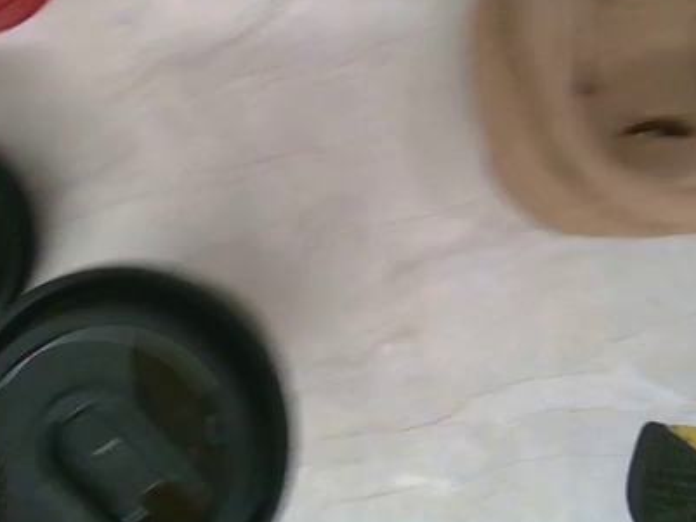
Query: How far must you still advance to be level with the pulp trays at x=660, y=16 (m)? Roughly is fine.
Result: 0.14
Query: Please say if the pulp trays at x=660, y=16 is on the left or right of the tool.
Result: right
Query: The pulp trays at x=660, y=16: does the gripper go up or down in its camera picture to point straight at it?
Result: up
